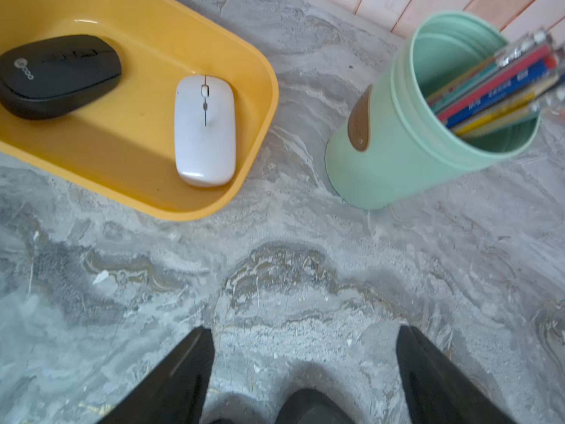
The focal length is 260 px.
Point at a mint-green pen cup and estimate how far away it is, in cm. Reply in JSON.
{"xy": [391, 158], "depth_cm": 21.4}
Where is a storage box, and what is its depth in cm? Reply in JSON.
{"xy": [134, 138], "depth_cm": 25.4}
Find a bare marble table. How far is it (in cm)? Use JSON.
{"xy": [312, 270], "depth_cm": 27.6}
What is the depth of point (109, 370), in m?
0.213
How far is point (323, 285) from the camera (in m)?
0.275
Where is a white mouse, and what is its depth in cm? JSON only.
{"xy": [205, 131], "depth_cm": 24.7}
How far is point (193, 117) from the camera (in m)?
0.248
